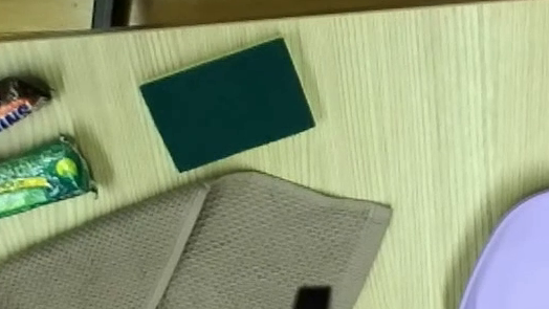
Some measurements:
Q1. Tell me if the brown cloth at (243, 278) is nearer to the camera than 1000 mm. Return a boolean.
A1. true

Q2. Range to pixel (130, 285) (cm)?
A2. Somewhere near 63.5 cm.

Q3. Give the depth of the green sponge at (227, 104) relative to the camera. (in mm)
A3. The camera is 574 mm from the green sponge at (227, 104).

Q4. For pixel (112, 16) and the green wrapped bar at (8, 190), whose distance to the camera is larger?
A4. That's pixel (112, 16).

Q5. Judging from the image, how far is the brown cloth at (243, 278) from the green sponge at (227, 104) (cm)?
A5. 14.8 cm or so.

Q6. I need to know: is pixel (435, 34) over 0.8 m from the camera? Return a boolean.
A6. false

